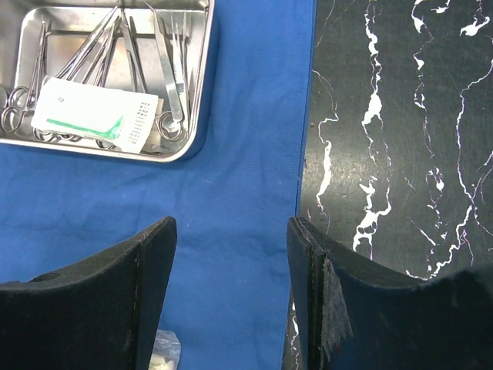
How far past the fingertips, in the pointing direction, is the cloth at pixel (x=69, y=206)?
Looking down the gripper's axis, the fingertips are behind the cloth at pixel (x=69, y=206) by 10.0 centimetres.

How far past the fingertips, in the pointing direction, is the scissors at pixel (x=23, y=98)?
Looking down the gripper's axis, the fingertips are behind the scissors at pixel (x=23, y=98) by 19.8 centimetres.

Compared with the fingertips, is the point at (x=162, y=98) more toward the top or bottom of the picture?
The point at (x=162, y=98) is nearer the top of the picture than the fingertips.

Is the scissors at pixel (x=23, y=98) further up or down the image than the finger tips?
The scissors at pixel (x=23, y=98) is further up in the image.

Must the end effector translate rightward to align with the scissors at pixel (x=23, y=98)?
No

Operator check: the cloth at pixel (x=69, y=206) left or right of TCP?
With the gripper as reference, the cloth at pixel (x=69, y=206) sits to the left.

